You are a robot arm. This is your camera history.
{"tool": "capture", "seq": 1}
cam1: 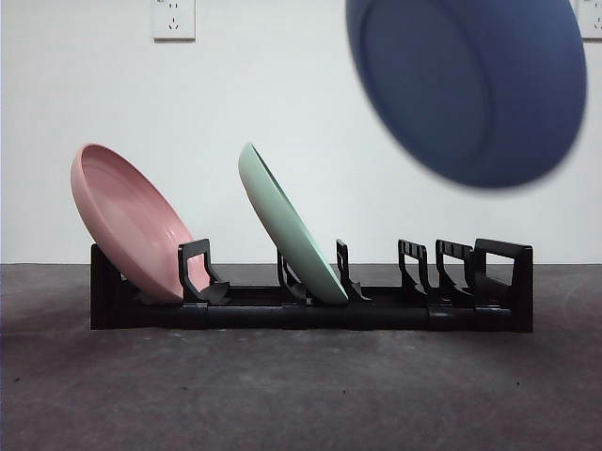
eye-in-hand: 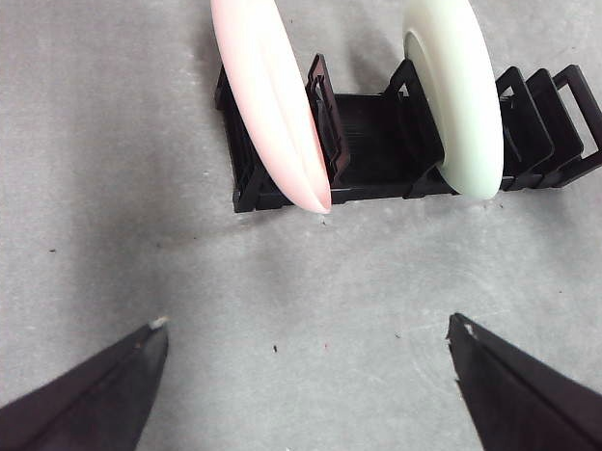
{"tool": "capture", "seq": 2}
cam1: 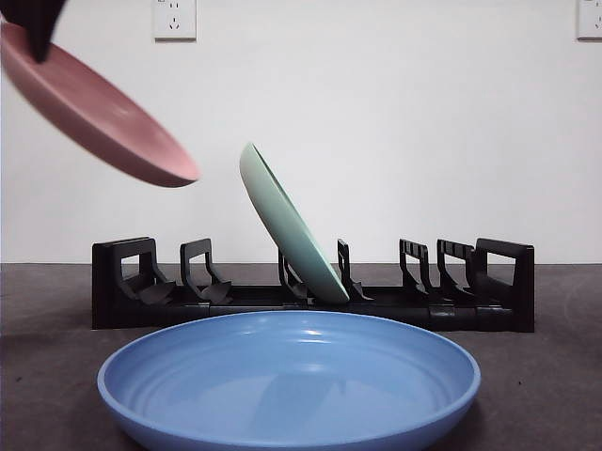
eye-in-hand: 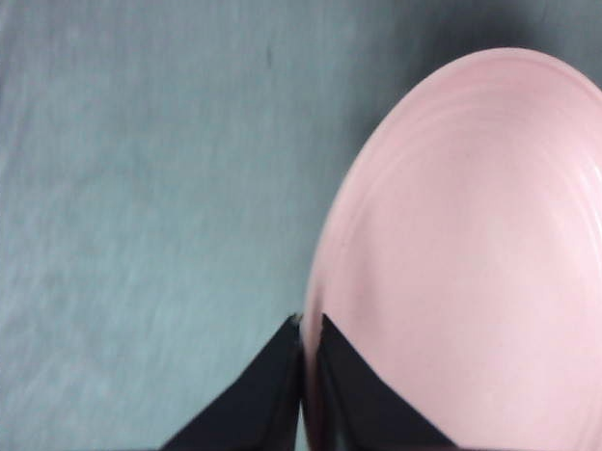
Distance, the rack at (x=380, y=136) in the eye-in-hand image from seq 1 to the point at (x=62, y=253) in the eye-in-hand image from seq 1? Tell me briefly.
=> Approximately 30.7 cm.
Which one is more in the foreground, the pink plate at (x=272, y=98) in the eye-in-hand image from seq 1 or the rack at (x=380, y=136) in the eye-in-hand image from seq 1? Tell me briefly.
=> Should be the pink plate.
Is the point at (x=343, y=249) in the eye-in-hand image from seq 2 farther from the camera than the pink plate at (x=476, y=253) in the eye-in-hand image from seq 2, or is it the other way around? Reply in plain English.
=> The pink plate at (x=476, y=253) in the eye-in-hand image from seq 2, I'd say.
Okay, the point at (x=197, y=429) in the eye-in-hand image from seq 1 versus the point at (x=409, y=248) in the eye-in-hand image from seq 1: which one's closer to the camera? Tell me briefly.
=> The point at (x=197, y=429) in the eye-in-hand image from seq 1.
